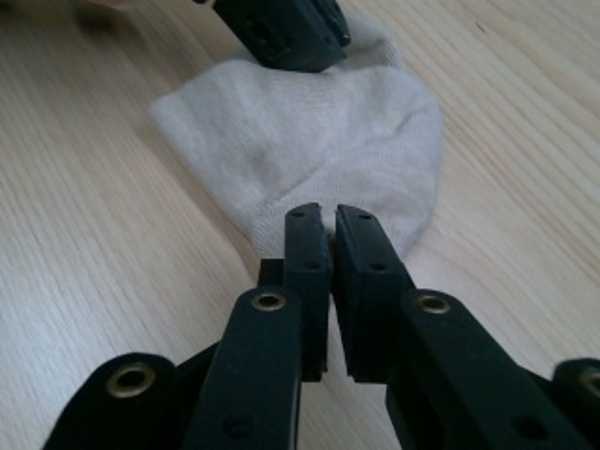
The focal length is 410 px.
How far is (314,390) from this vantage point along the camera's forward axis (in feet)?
0.353

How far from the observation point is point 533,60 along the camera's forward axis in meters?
0.181

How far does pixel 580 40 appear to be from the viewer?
19.2 cm

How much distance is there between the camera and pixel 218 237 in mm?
122

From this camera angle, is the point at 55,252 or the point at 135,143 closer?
the point at 55,252

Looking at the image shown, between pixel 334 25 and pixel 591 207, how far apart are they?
11.2 centimetres

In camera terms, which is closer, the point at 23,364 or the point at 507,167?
the point at 23,364

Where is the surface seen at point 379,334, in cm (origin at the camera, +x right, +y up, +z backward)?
(1.5, -2.1, -7.6)

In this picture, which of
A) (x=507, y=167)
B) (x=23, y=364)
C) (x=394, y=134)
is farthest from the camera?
(x=507, y=167)

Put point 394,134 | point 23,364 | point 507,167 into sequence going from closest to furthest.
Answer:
point 23,364 → point 394,134 → point 507,167

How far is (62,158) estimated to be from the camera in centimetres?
13.0

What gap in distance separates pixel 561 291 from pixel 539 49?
11.8 cm

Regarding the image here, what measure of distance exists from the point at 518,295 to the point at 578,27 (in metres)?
0.151

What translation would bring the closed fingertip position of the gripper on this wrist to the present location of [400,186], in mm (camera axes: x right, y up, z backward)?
(21, 17, -3)

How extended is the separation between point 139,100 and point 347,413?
0.123 meters

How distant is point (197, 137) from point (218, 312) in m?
0.051

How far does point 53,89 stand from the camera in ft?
0.467

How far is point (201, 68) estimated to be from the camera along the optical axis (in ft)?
0.508

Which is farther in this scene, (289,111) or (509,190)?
(509,190)

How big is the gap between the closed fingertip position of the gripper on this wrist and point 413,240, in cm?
2.5

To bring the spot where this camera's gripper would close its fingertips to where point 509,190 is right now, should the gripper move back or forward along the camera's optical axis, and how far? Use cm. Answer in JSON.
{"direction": "forward", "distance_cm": 3.4}

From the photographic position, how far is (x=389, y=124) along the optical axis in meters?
0.132

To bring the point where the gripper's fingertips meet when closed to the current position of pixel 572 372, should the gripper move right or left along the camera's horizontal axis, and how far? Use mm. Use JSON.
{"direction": "right", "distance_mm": 32}

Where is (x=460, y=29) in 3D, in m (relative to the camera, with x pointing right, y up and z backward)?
(0.073, 0.089, -0.185)

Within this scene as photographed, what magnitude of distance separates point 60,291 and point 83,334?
1.4 centimetres

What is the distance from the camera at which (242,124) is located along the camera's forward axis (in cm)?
11.5

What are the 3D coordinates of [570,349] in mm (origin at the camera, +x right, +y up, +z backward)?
(81, -37, -122)
